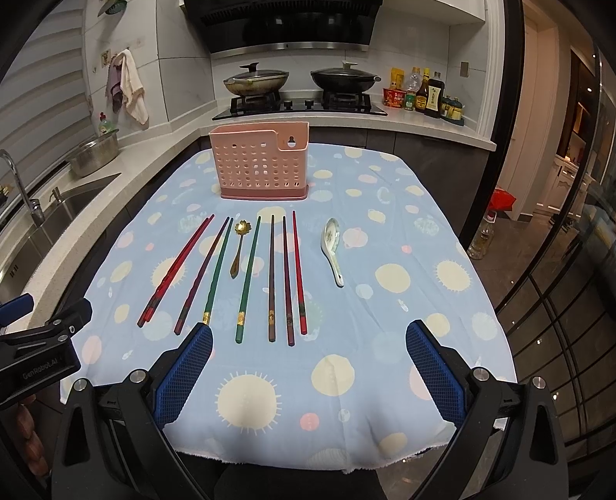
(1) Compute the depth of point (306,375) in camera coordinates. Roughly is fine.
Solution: 9 inches
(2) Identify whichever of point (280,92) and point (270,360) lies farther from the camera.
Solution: point (280,92)
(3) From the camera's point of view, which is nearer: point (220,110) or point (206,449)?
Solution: point (206,449)
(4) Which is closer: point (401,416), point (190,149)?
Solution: point (401,416)
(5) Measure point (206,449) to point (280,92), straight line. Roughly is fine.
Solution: 61 inches
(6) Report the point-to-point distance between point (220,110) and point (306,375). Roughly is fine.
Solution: 52 inches
